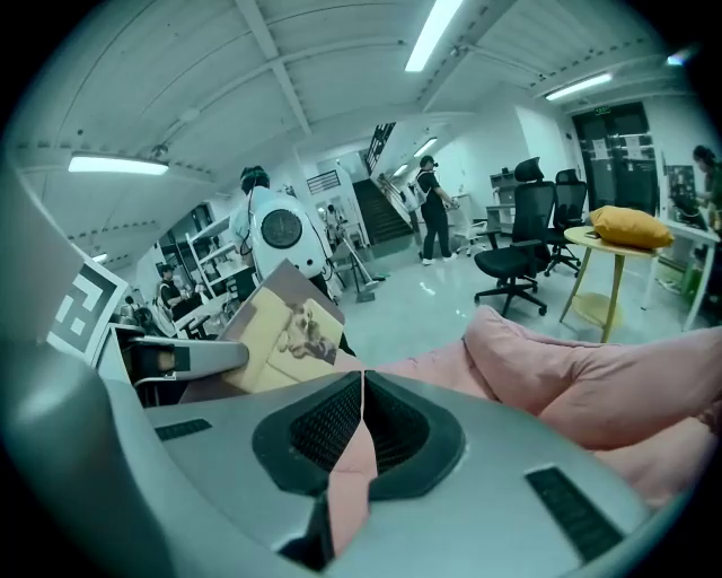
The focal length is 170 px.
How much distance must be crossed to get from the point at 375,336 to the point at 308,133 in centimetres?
316.6

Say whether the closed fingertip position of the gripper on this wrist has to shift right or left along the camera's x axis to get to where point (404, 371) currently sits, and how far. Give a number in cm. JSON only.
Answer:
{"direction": "right", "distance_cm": 16.7}

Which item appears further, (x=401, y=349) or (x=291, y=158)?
(x=291, y=158)

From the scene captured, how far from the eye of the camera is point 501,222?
8.705 feet

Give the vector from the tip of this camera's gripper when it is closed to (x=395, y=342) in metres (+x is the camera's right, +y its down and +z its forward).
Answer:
(0.292, 0.398, 1.300)

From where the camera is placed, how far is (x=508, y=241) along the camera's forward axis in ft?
8.315

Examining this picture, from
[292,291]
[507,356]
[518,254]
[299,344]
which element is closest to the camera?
[299,344]

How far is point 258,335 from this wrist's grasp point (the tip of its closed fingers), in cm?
13.0

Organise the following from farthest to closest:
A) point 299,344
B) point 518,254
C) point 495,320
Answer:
point 518,254
point 495,320
point 299,344

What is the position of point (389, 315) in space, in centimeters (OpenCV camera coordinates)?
(29.7, 27.6, 180.1)

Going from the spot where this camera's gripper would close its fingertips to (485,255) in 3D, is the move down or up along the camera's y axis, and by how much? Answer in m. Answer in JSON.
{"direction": "up", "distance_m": 0.350}

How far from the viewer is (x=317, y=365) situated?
210 mm

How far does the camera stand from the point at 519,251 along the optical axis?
3.623 ft

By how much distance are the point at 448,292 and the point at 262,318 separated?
196.8 centimetres

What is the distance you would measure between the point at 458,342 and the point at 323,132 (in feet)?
11.049

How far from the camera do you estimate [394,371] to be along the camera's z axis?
60.0 centimetres

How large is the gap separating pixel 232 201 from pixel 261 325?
8725mm

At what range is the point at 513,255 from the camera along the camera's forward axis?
1081 mm

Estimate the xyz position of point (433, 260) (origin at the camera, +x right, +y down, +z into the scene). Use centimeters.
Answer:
(124.1, -51.2, 280.2)

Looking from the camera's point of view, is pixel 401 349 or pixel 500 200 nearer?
pixel 401 349

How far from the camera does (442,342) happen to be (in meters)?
1.224

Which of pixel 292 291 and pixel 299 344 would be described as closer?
pixel 299 344

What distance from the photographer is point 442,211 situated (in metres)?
2.452

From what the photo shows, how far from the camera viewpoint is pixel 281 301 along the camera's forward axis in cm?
21.8

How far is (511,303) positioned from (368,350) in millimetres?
1366

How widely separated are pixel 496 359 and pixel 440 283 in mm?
1819

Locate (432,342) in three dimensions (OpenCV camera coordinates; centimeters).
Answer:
(55.9, 41.9, 126.5)
